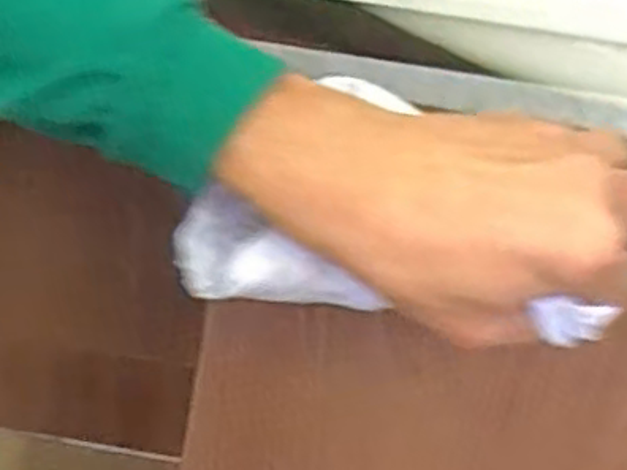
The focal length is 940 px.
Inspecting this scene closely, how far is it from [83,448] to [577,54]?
1023mm

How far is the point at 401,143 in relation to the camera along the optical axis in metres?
0.305

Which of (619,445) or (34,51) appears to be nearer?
(34,51)

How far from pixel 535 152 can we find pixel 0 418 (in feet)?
3.773

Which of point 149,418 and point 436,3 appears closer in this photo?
point 436,3

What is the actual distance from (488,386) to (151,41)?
20.8cm

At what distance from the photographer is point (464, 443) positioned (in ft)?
1.385

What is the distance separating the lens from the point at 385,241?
0.986 feet

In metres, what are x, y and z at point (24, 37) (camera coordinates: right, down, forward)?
(-0.096, -0.066, 0.307)

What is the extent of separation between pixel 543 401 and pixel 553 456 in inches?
1.19

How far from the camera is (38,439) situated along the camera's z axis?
127.5 cm

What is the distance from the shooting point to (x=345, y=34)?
43.1 cm

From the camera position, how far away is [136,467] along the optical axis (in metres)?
1.273

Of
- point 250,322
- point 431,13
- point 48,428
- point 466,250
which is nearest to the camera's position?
point 466,250

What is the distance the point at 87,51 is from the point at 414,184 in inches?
4.51

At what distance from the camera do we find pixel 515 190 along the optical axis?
0.976ft

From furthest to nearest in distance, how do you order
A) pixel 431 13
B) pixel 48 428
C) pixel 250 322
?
pixel 48 428 → pixel 431 13 → pixel 250 322

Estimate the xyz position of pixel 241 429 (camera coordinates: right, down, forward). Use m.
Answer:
(-0.033, 0.088, 0.419)

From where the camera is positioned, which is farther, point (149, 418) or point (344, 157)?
point (149, 418)

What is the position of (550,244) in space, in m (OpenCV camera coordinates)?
(0.072, 0.003, 0.295)

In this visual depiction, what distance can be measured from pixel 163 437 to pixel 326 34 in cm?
97.7

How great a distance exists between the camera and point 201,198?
0.347m

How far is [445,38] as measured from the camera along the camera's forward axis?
430mm
